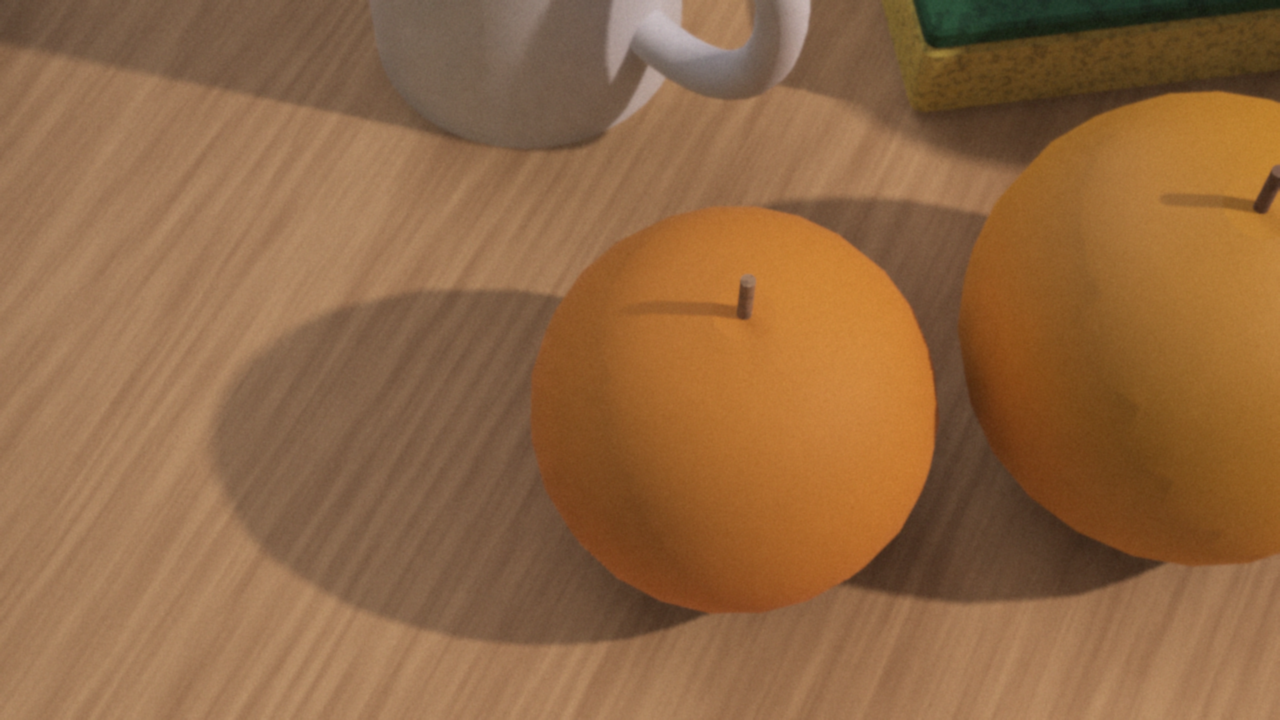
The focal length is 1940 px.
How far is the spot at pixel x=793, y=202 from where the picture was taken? I'd estimate 15.9 inches.
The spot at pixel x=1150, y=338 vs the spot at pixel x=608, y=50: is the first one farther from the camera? no
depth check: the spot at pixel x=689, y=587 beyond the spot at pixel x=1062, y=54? no
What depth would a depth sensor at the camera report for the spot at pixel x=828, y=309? About 12.5 inches from the camera.
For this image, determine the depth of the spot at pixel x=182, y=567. I'd estimate 14.3 inches.
